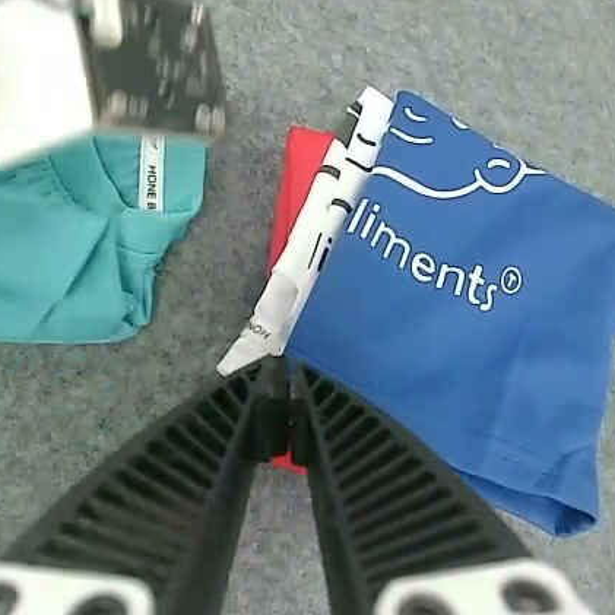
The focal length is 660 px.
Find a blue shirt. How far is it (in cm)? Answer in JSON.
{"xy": [487, 279], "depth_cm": 30.2}
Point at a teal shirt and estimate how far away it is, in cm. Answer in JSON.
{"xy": [46, 253], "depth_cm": 24.7}
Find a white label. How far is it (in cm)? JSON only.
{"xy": [146, 192], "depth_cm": 27.6}
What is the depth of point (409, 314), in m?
0.283
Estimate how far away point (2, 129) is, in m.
0.145
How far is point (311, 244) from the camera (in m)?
0.299
